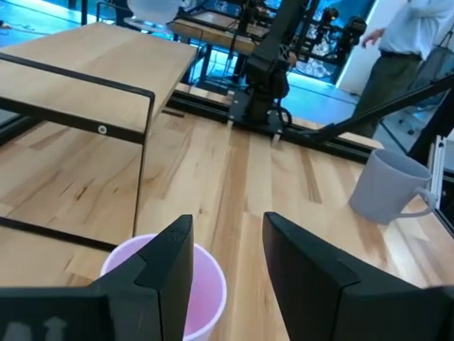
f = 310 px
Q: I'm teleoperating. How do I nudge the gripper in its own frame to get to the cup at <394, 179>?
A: 283 millimetres right, 109 millimetres down and 331 millimetres forward
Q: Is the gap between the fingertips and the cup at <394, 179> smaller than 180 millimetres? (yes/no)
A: No
